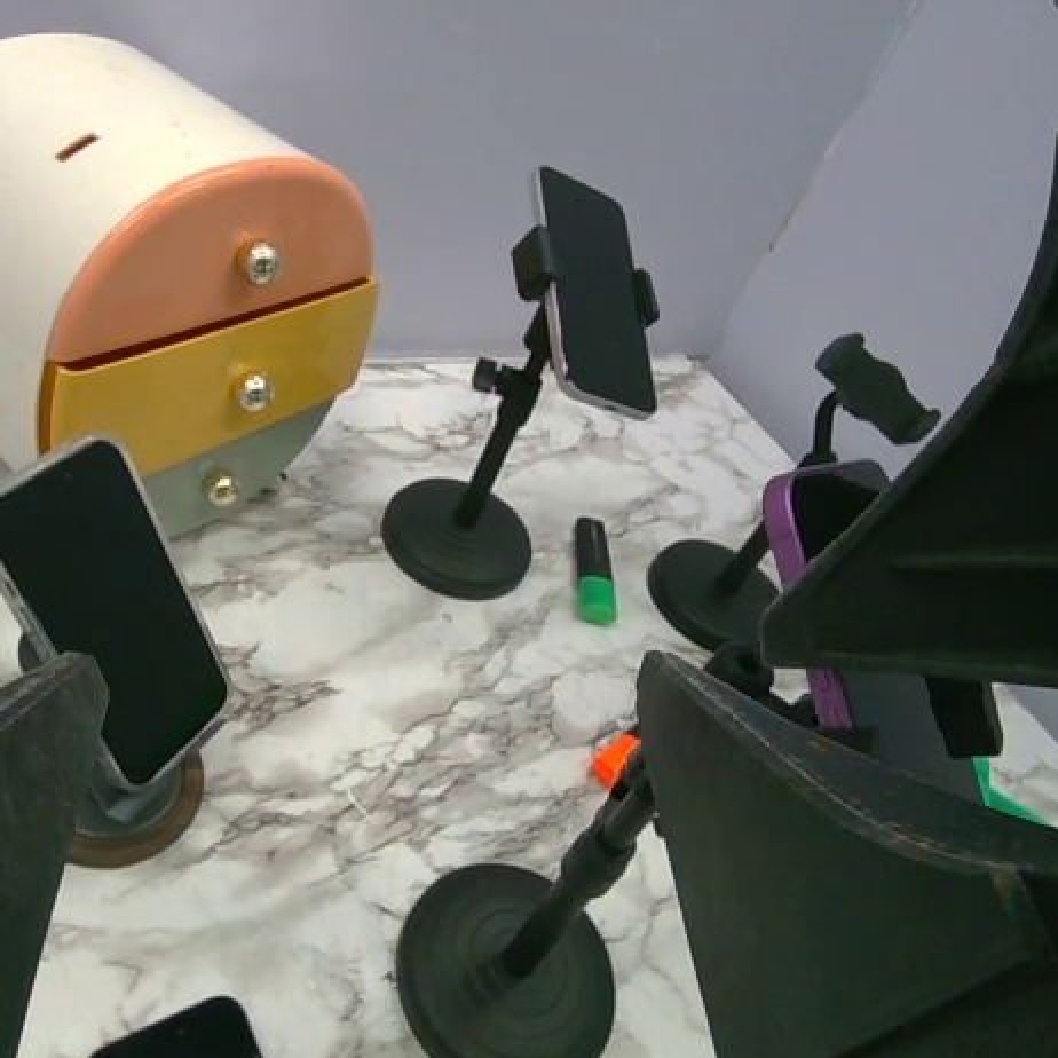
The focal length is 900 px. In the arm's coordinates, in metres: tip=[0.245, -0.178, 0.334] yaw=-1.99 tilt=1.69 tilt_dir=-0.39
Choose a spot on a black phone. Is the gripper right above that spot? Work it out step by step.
Black phone: pixel (69, 539)
Where the gripper would land: below the picture
Error right in the picture ≈ -0.091 m
Error up in the picture ≈ 0.178 m
Picture right, in the arm's axes = (cos(yaw), sin(yaw)) = (cos(-1.99), sin(-1.99)) = (-0.407, -0.913)
Picture up, in the arm's axes = (-sin(yaw), cos(yaw)) = (0.913, -0.407)
Move = error right · picture right + error up · picture up = -0.091 · (-0.407, -0.913) + 0.178 · (0.913, -0.407) = (0.200, 0.011) m
New position = tip + move = (0.245, -0.178) + (0.200, 0.011) = (0.445, -0.167) m
Length of the move = √(0.200² + 0.011²) = 0.200 m
Lined up (within 0.02 m)? 0.200 ≥ 0.02, so no
